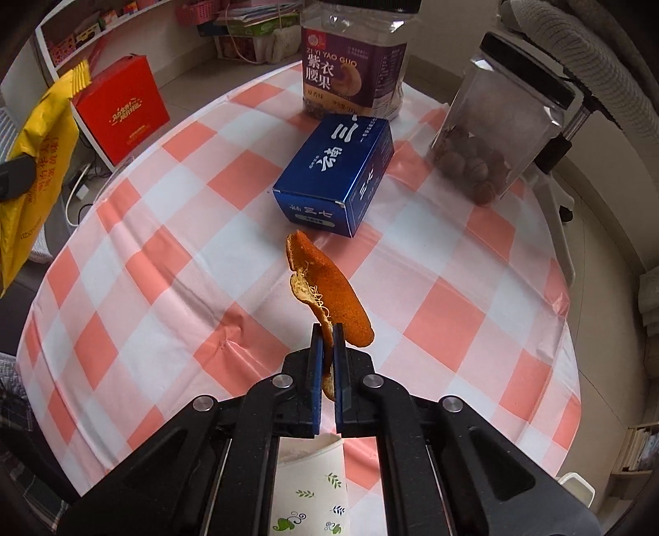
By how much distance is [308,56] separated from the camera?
180mm

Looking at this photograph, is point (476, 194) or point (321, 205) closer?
point (321, 205)

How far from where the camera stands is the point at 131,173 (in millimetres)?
222

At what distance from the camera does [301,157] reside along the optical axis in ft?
0.591

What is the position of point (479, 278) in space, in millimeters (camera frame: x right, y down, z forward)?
(132, 8, 195)

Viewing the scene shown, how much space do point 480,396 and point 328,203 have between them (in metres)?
0.190

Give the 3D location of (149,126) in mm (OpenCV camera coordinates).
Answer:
(-607, -481, 591)

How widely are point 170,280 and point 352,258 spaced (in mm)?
152

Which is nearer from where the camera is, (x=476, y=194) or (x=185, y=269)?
(x=185, y=269)

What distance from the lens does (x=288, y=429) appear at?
66 mm

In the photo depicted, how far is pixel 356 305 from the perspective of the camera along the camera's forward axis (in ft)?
0.452

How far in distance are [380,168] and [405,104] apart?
0.547 ft

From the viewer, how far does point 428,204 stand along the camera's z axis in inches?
8.56

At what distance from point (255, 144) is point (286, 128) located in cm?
4.1

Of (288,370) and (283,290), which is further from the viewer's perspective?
(283,290)

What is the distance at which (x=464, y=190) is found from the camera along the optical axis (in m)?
0.226

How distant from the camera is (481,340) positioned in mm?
177
